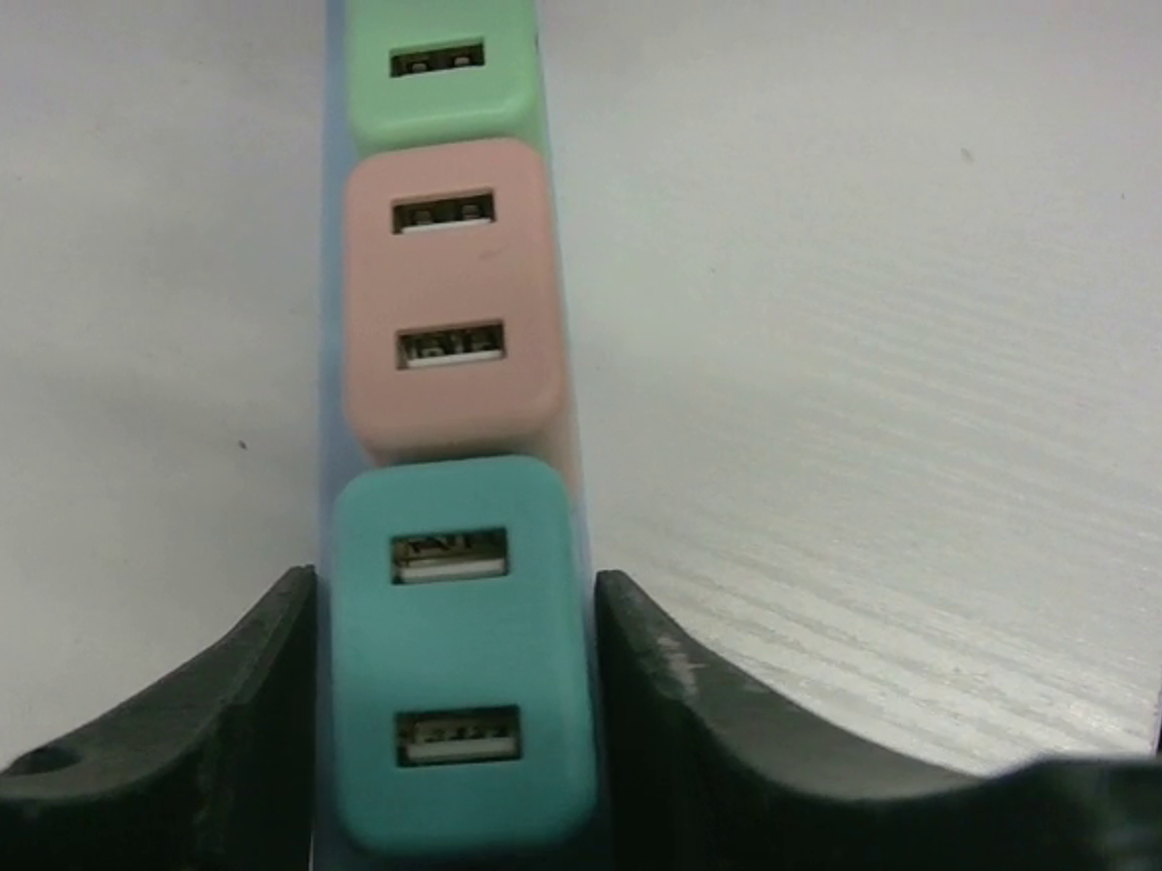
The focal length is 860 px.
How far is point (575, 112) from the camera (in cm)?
19.4
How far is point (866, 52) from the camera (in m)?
0.189
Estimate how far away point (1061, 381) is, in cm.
15.9
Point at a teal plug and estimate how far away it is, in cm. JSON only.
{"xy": [463, 712], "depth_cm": 9.0}
